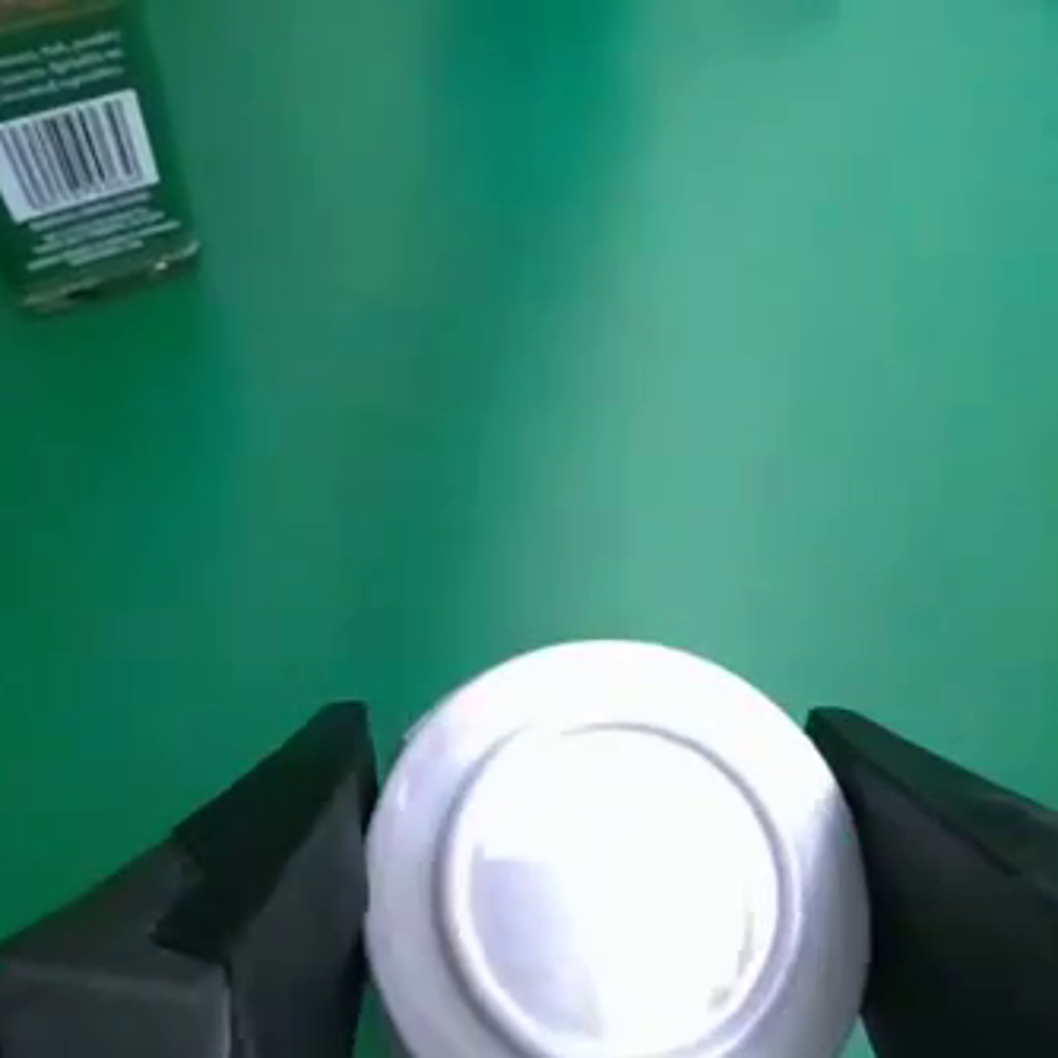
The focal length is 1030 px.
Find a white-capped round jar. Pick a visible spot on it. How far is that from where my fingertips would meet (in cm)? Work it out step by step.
Where the fingertips would meet: pixel (597, 748), depth ≈ 10.9 cm
White-capped round jar: pixel (616, 923), depth ≈ 8.5 cm
Forward = object depth - fingertip depth = 8.5 - 10.9 = -2.4 cm
Right of the fingertips ≈ -0.1 cm
Down from the fingertips ≈ 1.1 cm
Distance = sqrt(forward^2 + right^2 + down^2) = sqrt((-2.4)^2 + (-0.1)^2 + 1.1^2) = 2.6 cm
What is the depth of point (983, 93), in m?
0.295
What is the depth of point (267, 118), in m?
0.265
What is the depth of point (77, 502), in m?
0.217
